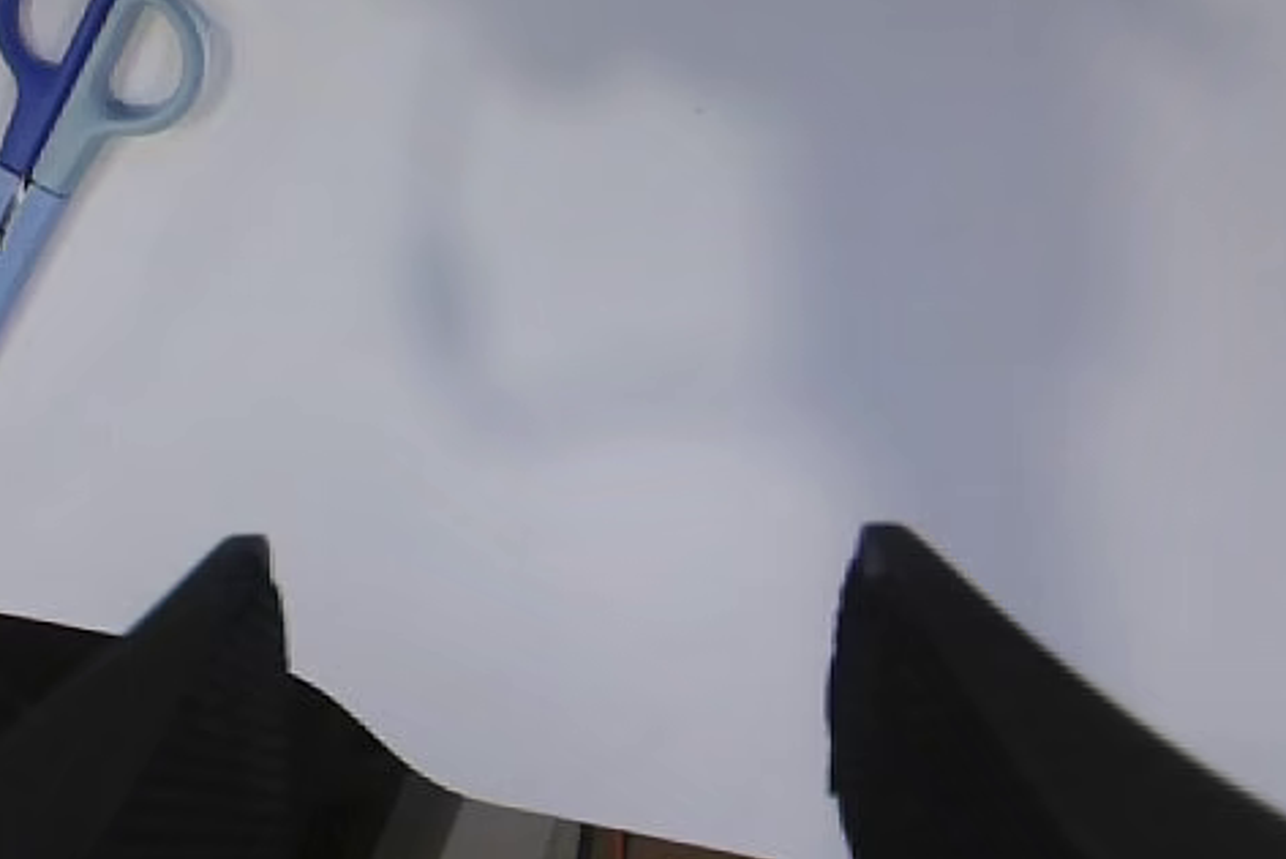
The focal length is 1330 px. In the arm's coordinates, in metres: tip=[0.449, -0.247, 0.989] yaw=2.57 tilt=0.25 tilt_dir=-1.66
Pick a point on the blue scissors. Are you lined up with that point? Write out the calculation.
Blue scissors: at (44, 173)
Where the gripper would land: (631, 225)
Gap right in the image: about -0.137 m
Gap up in the image: about 0.010 m
Image right, in the arm's axes = (cos(yaw), sin(yaw)) = (cos(2.57), sin(2.57)) = (-0.841, 0.541)
Image up, in the arm's axes = (-sin(yaw), cos(yaw)) = (-0.541, -0.841)
Move = gap right * image right + gap up * image up = -0.137 * (-0.841, 0.541) + 0.010 * (-0.541, -0.841) = (0.110, -0.083) m
New position = tip + move = (0.449, -0.247) + (0.110, -0.083) = (0.559, -0.330) m
Distance to move = sqrt(0.110^2 + (-0.083)^2) = 0.138 m
Lined up (within 0.02 m)? 0.138 >= 0.02, so no
